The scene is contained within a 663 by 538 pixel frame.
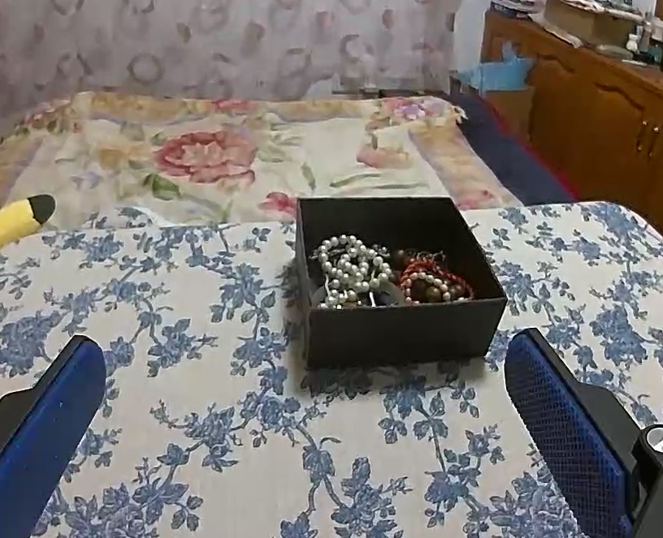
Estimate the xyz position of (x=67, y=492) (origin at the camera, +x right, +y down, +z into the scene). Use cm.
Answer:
(-14.5, 13.3, 23.5)

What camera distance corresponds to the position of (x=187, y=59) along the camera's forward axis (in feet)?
6.392

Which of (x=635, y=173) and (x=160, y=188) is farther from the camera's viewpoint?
(x=635, y=173)

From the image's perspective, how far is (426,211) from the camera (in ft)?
1.329

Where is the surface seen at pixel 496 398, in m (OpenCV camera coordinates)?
(0.109, 0.089, 0.315)

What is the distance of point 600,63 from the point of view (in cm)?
149.4

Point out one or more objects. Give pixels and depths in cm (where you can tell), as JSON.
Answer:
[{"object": "black box", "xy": [401, 335], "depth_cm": 31.4}, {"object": "pearl string", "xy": [348, 266]}]

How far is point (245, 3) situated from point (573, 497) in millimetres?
2158

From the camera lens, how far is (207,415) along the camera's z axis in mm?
292

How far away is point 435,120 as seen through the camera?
4.616ft

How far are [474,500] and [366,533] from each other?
64 millimetres

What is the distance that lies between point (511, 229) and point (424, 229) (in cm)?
11.9

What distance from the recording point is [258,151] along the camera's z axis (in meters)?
1.212

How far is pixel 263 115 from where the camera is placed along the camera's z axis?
4.521ft

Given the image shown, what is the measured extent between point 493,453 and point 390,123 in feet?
4.049

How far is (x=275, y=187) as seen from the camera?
3.523 feet

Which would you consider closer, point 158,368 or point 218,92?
point 158,368

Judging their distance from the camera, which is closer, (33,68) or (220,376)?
(220,376)
